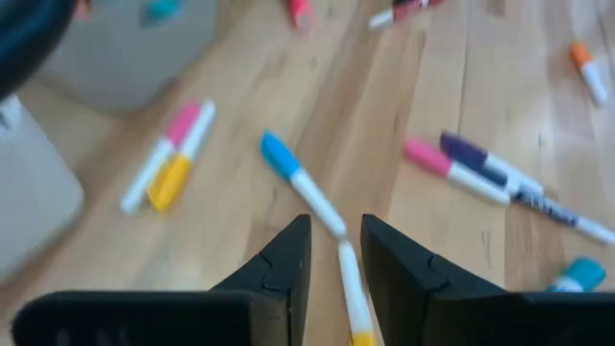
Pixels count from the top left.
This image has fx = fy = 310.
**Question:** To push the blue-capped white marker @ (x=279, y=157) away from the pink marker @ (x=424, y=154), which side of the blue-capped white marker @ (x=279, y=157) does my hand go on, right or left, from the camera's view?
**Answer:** Right

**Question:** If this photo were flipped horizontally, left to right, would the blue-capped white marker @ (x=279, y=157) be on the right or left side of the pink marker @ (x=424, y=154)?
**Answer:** Right

